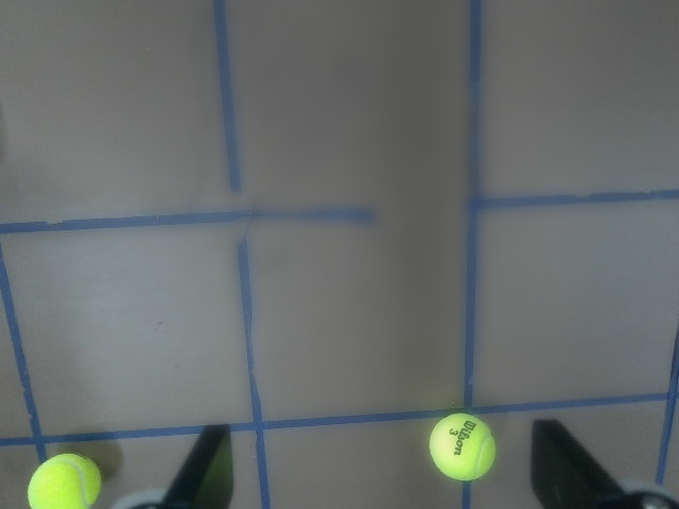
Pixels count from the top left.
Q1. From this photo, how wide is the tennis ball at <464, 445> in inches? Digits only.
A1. 2.7

